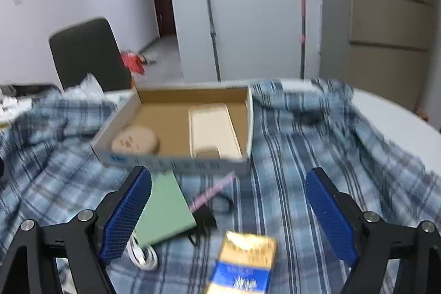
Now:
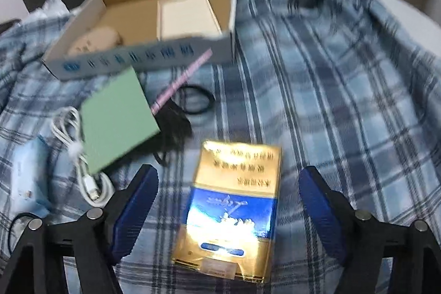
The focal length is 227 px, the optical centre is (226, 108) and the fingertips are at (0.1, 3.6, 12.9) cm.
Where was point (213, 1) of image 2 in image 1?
[234, 118]
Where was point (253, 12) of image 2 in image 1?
[265, 132]
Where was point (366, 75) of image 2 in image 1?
[346, 184]
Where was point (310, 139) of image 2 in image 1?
[298, 233]
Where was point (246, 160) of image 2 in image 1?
[254, 246]
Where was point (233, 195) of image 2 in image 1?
[244, 267]
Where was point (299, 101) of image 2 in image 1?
[293, 208]
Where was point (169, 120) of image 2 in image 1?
[201, 216]
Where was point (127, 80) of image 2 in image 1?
[168, 182]
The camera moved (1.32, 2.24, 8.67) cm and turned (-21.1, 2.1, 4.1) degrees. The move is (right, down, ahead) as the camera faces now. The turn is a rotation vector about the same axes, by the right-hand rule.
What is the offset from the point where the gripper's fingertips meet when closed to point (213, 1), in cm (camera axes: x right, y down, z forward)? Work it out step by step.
Same point in image 1: (234, 118)
Lens distortion: too large to triangulate
Depth by eye ~ 30.2 cm
Right of the camera ~ -1.8 cm
Down from the camera ~ -15.5 cm
Offset = (right, down, depth) - fingertips = (-1.8, -15.5, 30.2) - (0.1, 3.6, 12.9) = (-1.9, -19.1, 17.3) cm
Would closing now pinch that exact spot? no
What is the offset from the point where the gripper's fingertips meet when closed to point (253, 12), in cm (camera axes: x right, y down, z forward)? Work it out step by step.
Same point in image 1: (265, 132)
Lens distortion: too large to triangulate
Depth by eye ~ 27.1 cm
Right of the camera ~ 3.5 cm
Down from the camera ~ -12.2 cm
Offset = (right, down, depth) - fingertips = (3.5, -12.2, 27.1) - (0.1, 3.6, 12.9) = (3.4, -15.8, 14.2) cm
Would closing now pinch that exact spot? no
